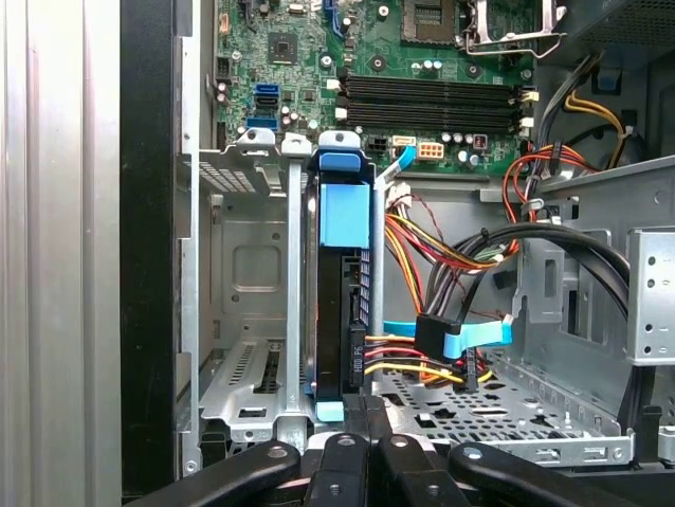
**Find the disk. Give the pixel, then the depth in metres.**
(345, 306), 0.18 m

